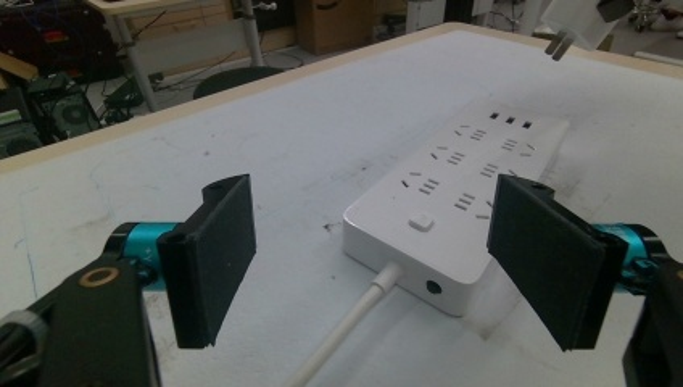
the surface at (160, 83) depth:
214.5 cm.
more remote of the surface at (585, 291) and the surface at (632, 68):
The surface at (632, 68).
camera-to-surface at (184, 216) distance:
26.0 cm.
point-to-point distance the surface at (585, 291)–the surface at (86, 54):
274.3 cm.
